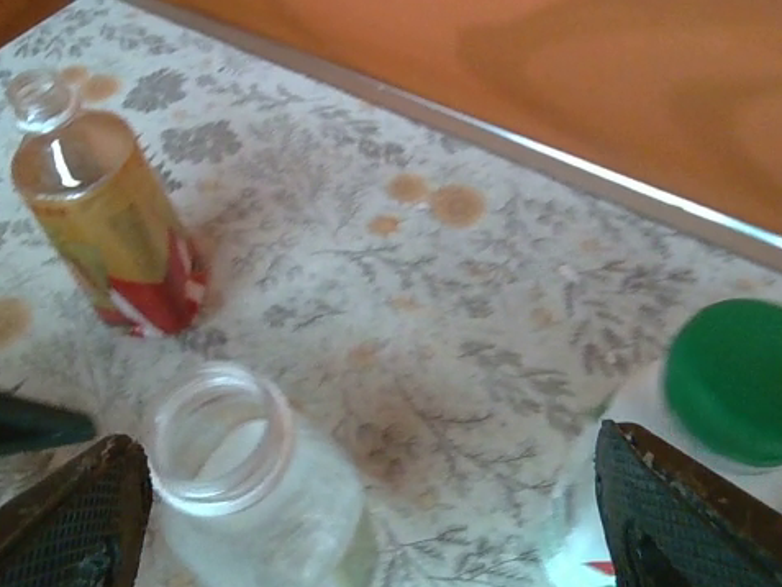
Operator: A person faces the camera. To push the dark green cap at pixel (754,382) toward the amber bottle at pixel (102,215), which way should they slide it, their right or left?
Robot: Right.
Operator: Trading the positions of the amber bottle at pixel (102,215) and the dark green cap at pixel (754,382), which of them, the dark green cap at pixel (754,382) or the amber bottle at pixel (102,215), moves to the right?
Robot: The amber bottle.
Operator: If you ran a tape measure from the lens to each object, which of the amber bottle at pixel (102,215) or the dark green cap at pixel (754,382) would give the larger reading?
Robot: The amber bottle.
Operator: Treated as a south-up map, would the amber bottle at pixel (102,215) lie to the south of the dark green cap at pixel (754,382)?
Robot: Yes.
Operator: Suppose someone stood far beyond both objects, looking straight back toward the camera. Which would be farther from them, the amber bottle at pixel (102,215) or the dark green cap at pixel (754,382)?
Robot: The dark green cap.
